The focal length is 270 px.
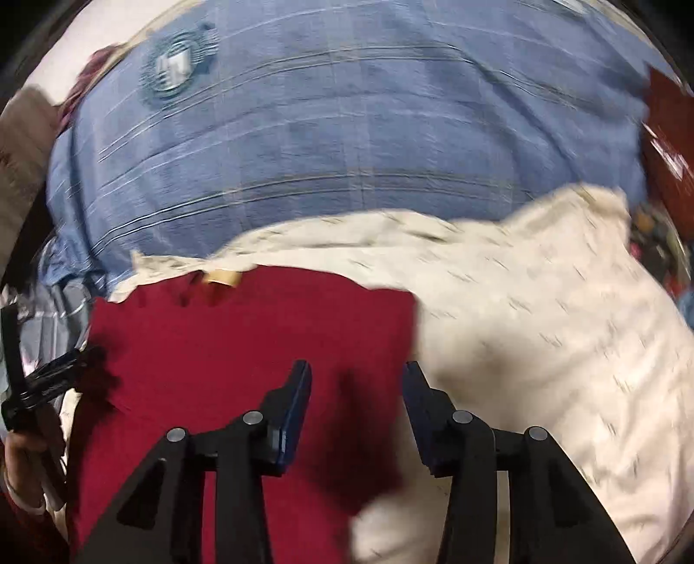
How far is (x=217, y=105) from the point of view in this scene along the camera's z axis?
0.774 ft

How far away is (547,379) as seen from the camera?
0.472 ft

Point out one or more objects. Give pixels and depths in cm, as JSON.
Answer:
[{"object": "cream cloth", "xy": [543, 311], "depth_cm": 18.4}, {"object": "red garment", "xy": [243, 346], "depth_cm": 19.4}]

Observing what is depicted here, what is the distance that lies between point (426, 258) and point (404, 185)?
0.084 meters

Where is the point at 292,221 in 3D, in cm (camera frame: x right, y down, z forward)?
(-7.1, -8.7, 29.9)

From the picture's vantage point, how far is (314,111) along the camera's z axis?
0.777 ft

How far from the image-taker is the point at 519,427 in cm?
12.7

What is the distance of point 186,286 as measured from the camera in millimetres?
283

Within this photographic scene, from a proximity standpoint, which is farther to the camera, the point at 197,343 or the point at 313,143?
the point at 313,143

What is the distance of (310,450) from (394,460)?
4.9 cm

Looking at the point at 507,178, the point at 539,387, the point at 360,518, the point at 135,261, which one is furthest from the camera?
the point at 135,261

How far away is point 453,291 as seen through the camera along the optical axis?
21.6 cm

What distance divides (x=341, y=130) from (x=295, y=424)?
27.3cm

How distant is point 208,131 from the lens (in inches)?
9.94

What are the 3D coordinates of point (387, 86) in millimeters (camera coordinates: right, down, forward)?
(36, -220, 214)

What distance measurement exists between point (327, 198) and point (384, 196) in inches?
2.48

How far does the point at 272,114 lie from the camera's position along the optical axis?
24.1cm
